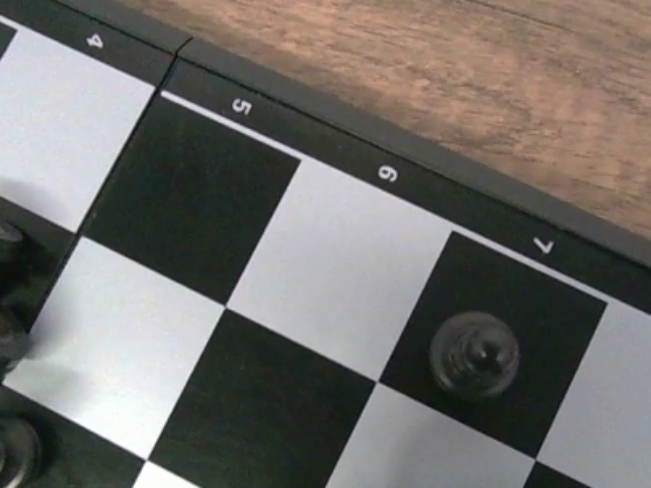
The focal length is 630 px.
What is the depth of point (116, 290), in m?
0.119
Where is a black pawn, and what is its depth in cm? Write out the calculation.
Location: (472, 355)
Opposite edges: (436, 337), (515, 376)
Size in pixels = √((515 - 436)² + (376 - 337)²) = 88 px
True size ≈ 1.5 cm
Depth = focal length × true size / size in pixels = 630 × 1.5 / 88 = 10.7 cm
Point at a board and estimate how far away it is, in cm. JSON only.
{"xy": [255, 253], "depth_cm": 11.8}
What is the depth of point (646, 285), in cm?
11.5
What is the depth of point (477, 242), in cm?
11.7
